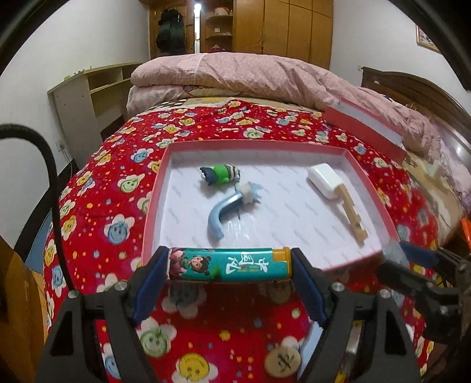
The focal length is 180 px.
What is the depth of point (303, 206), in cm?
20.5
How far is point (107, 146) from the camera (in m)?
0.316
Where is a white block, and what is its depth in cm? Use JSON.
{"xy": [322, 180], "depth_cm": 21.1}
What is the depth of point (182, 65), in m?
0.586
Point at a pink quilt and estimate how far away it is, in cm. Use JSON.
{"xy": [235, 70], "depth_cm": 61.7}
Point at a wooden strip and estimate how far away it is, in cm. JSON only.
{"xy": [352, 211], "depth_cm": 17.9}
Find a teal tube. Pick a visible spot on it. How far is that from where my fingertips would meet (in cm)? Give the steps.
Where the fingertips would meet: at (227, 247), depth ~ 13.1 cm
Teal tube: at (228, 263), depth ~ 10.7 cm
Ahead = object depth - fingertip depth = 10.7 - 13.1 = -2.4 cm
Right of the fingertips ~ 0.1 cm
Down from the fingertips ~ 0.4 cm
Distance = sqrt(ahead**2 + right**2 + down**2) = sqrt((-2.4)**2 + 0.1**2 + 0.4**2) = 2.4 cm
